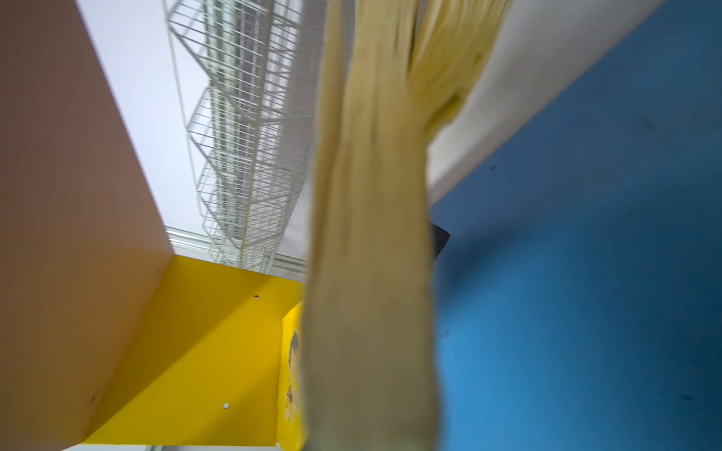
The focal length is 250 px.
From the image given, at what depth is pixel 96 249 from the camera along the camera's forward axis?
20.1 centimetres

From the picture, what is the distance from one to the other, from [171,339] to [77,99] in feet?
0.930

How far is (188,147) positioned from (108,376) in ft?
0.945

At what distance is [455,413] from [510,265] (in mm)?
92

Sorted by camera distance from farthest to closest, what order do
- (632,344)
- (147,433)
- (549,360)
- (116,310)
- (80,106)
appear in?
1. (147,433)
2. (116,310)
3. (80,106)
4. (549,360)
5. (632,344)

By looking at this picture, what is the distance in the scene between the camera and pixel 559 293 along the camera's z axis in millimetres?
117

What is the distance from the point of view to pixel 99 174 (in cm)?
18.2

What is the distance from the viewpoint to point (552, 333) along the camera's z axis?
0.116 meters

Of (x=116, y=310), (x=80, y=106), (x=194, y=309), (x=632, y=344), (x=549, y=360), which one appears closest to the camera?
(x=632, y=344)

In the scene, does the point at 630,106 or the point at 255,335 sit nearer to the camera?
the point at 630,106

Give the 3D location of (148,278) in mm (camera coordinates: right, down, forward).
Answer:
(-257, 66, 303)

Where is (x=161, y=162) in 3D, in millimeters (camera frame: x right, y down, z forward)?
(-369, -97, 463)

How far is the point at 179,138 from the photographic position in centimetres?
41.2

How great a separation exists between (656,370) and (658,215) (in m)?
0.051

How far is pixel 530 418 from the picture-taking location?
0.116m

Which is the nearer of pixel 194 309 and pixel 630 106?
pixel 630 106

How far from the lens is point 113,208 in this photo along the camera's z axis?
206 millimetres

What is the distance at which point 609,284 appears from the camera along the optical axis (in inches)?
4.02

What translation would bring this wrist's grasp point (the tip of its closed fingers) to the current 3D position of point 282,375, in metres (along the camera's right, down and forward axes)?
(-0.109, 0.147, 0.247)

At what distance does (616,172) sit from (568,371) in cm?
8.2

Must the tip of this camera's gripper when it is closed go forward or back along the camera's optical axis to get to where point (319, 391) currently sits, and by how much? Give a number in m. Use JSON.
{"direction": "back", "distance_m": 0.030}

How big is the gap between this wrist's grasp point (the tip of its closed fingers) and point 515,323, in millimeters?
89

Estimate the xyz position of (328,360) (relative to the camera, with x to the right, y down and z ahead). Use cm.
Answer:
(-0.9, 3.5, 6.8)

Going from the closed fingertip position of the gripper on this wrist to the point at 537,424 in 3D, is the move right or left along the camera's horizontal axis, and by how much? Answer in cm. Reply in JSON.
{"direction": "right", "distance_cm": 7.8}

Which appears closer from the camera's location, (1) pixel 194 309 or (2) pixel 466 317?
(2) pixel 466 317

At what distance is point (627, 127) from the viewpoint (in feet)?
0.353

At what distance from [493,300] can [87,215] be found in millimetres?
280
